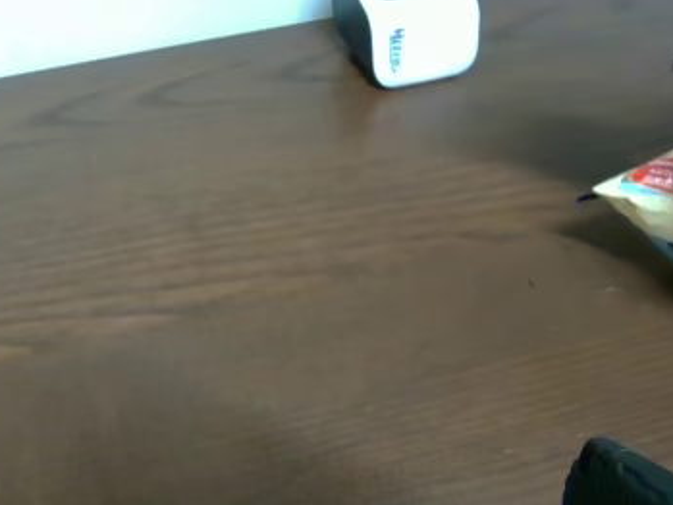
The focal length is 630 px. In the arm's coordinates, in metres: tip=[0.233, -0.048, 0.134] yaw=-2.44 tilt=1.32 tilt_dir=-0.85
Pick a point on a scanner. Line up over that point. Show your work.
Scanner: pixel (407, 4)
Going straight down, the gripper lands: below the picture
Error right in the picture ≈ 0.101 m
Error up in the picture ≈ 0.400 m
Picture right, in the arm's axes = (cos(yaw), sin(yaw)) = (cos(-2.44), sin(-2.44)) = (-0.764, -0.645)
Picture up, in the arm's axes = (-sin(yaw), cos(yaw)) = (0.645, -0.764)
Move = error right * picture right + error up * picture up = 0.101 * (-0.764, -0.645) + 0.400 * (0.645, -0.764) = (0.181, -0.371) m
Target = tip + move = (0.233, -0.048) + (0.181, -0.371) = (0.414, -0.419) m
Length of the move = sqrt(0.181^2 + (-0.371)^2) = 0.413 m
Lined up before the move (within 0.02 m)? 0.413 >= 0.02, so no
